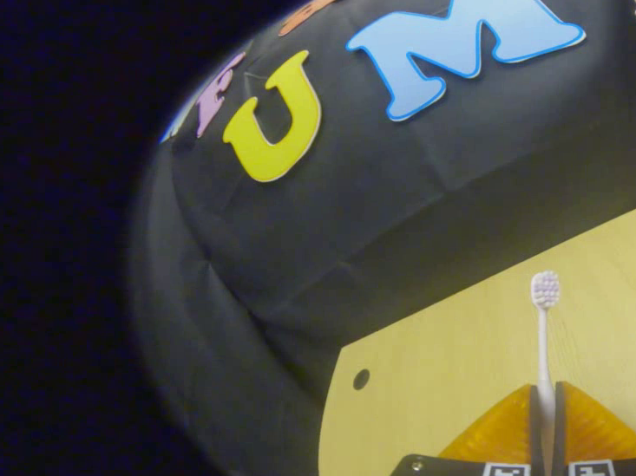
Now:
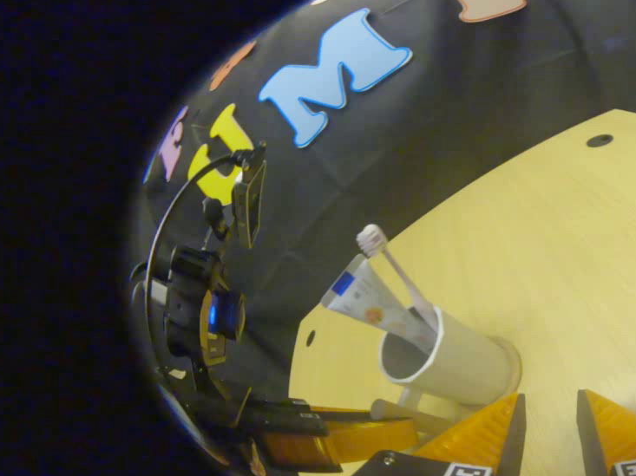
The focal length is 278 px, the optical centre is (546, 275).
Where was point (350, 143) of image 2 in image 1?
[472, 129]
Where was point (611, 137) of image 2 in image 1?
out of view
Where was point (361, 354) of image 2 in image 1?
hidden
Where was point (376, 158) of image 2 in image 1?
[510, 158]
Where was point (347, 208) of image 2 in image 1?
[449, 220]
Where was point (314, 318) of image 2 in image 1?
[367, 353]
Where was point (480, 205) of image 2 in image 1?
out of view
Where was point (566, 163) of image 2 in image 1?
out of view
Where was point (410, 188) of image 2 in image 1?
[545, 208]
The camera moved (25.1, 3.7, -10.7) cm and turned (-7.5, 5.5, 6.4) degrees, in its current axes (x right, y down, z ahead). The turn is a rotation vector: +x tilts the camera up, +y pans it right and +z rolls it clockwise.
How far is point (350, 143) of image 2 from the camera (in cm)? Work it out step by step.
Same point in image 1: (472, 129)
Lens distortion: too large to triangulate
Depth by eye ≈ 42.2 cm
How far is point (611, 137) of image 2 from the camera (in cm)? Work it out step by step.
Same point in image 1: out of view, so can't triangulate
Depth by eye ≈ 48.5 cm
